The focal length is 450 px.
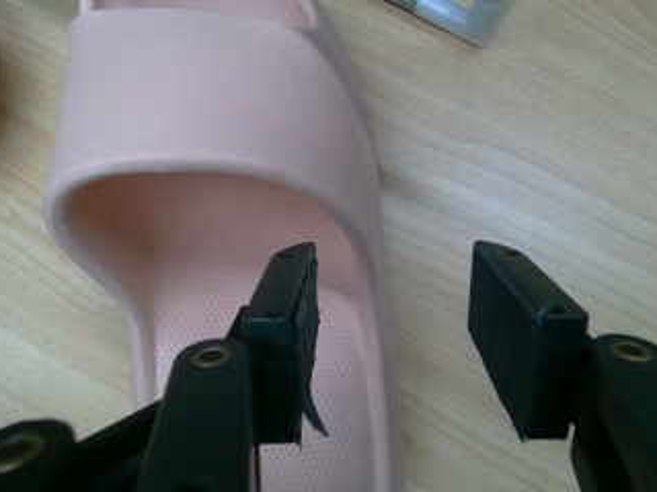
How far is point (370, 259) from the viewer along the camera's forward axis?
0.14 metres

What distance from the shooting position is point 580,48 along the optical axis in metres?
0.20

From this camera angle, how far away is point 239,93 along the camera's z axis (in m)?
0.12

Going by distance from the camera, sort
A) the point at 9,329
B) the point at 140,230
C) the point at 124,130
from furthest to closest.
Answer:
1. the point at 9,329
2. the point at 140,230
3. the point at 124,130

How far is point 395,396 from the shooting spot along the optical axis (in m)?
0.16

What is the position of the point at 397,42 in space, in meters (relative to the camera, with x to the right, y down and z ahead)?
(0.032, -0.095, 0.205)

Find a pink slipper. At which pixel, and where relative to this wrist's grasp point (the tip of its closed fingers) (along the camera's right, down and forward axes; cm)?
[210,132], offset (-4.5, -3.4, 0.0)

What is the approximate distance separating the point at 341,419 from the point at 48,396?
0.381ft

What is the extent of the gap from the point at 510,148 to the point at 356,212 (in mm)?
103

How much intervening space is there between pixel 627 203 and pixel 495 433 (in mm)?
114

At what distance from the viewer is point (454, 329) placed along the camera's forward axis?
0.585 ft

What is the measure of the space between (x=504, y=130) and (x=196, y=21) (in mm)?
133

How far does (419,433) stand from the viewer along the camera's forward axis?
0.561ft

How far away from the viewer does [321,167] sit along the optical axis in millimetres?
122

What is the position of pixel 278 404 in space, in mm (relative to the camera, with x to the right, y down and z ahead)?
(-8, 26, 75)

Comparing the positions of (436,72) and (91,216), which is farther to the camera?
(436,72)

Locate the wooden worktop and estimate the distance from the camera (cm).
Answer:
(590, 144), 19.3 cm

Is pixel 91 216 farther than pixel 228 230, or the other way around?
pixel 228 230

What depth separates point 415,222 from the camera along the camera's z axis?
188mm
